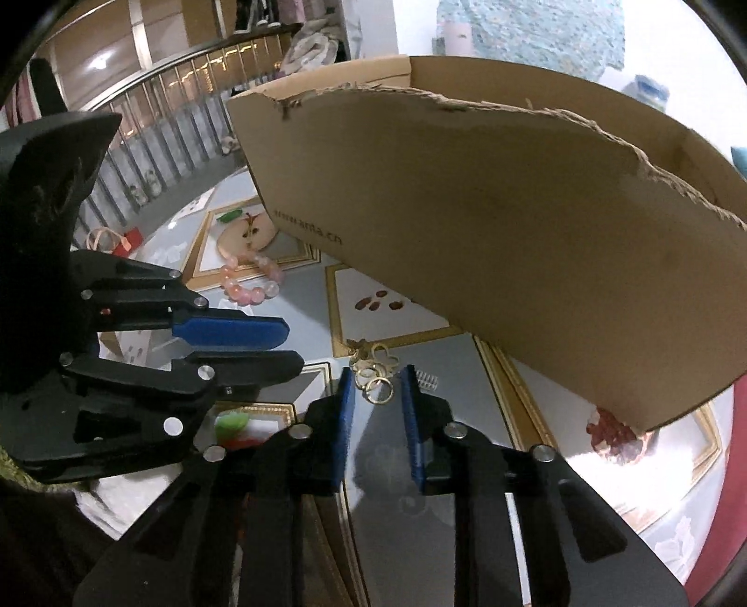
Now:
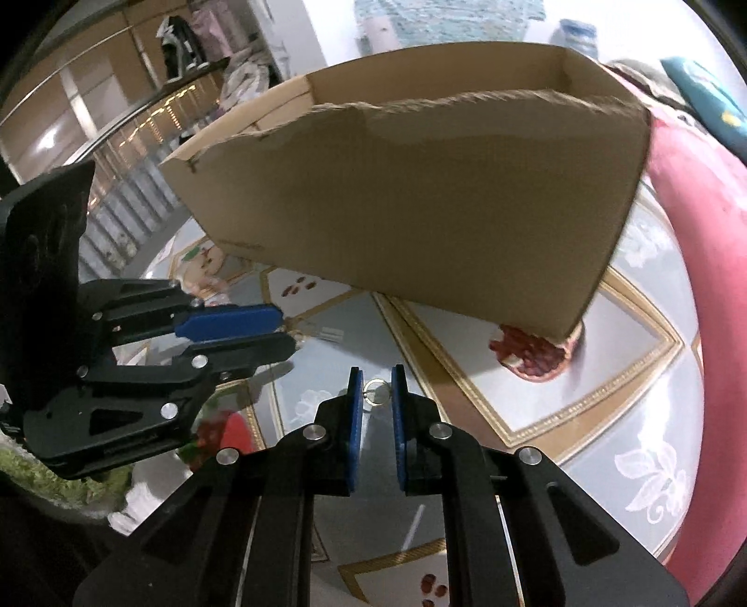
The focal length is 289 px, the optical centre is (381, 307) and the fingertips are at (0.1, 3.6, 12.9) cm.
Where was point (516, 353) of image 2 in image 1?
[606, 439]
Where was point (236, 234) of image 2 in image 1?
[296, 208]
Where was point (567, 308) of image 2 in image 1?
[659, 401]
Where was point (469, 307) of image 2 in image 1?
[571, 380]
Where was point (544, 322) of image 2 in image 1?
[635, 412]
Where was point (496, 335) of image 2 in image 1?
[593, 418]
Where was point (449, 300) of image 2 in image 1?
[552, 367]
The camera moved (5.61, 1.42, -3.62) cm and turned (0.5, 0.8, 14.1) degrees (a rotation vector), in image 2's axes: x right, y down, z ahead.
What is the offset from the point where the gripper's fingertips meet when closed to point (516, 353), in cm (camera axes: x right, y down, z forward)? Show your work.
Match in image 1: (606, 439)
Lens distortion: too large to triangulate
Depth by eye ≈ 13.9 cm
Right of the camera ≈ 7.1 cm
Down from the camera ≈ 2.4 cm
From the fingertips = (right, down, depth) - fingertips = (7.1, 2.4, 13.9) - (0.1, 3.6, 12.9) = (7.0, -1.2, 1.0) cm
Would the fingertips close on that exact spot? no
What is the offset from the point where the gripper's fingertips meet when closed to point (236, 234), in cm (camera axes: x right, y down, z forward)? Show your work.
Match in image 1: (296, 208)
Lens distortion: too large to triangulate
Depth by eye ≈ 20.7 cm
Right of the camera ≈ -11.8 cm
Down from the camera ≈ -5.9 cm
From the fingertips = (right, down, depth) - fingertips = (-11.8, -5.9, 20.7) - (0.1, 3.6, 12.9) = (-11.9, -9.5, 7.8) cm
Would the fingertips close on that exact spot? no
